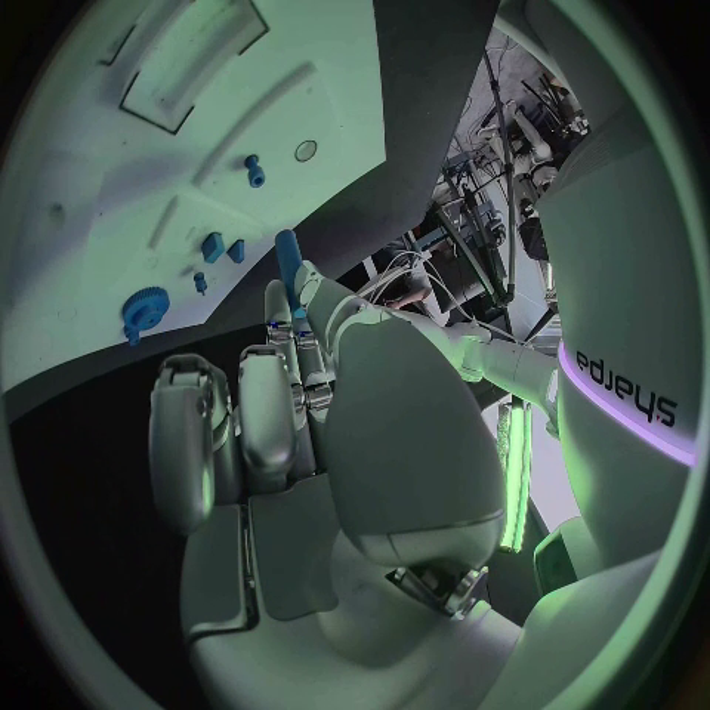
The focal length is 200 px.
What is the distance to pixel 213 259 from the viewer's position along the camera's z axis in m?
0.171

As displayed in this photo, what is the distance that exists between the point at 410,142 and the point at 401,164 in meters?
0.043

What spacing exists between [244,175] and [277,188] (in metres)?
0.043

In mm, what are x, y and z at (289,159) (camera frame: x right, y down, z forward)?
(-53, -139, 141)

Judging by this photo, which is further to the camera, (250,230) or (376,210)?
(376,210)

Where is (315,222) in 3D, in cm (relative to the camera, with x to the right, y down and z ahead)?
(-5.2, -16.4, 28.4)

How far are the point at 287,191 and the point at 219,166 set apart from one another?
0.277 ft

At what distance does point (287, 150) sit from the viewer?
0.131m

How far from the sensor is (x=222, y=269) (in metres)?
0.239

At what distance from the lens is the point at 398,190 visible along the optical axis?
31.7 centimetres

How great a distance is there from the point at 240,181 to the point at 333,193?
0.446 feet

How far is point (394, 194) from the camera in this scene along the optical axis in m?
0.326

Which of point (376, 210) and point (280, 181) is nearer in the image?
point (280, 181)

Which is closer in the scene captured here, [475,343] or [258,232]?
[258,232]

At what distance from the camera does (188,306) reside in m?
0.250

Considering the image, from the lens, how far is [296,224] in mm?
253

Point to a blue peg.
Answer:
(287,252)

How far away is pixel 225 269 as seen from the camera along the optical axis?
0.246 meters
